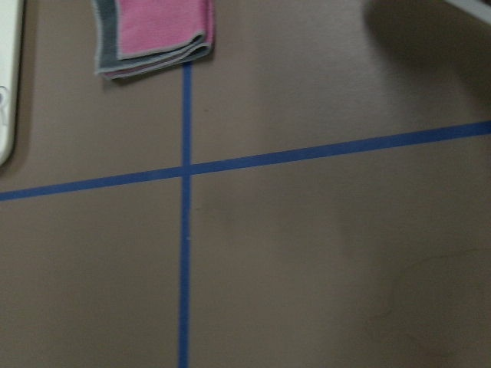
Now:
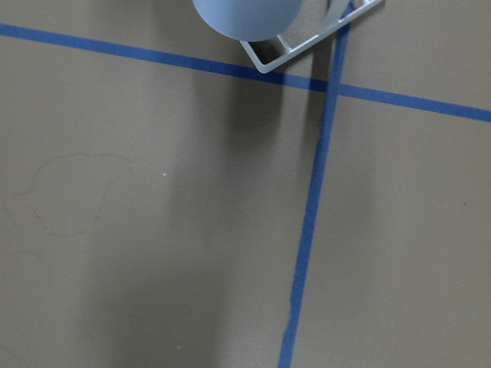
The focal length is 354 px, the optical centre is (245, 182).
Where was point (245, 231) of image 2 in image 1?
out of view
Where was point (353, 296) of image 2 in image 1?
out of view
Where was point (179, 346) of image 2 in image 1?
out of view
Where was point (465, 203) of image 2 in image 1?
out of view
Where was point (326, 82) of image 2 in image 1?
out of view
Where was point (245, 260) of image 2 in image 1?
out of view
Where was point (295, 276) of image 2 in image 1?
out of view
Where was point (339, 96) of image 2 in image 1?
out of view
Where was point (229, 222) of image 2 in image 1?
out of view
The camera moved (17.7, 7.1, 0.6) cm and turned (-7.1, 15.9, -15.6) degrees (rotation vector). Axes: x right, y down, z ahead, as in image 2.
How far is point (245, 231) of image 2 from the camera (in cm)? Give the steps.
Match in image 1: out of view, so can't triangulate
Depth by eye ≈ 29.0 cm
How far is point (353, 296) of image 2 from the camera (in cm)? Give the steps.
Match in image 1: out of view, so can't triangulate
Depth by eye ≈ 28.9 cm
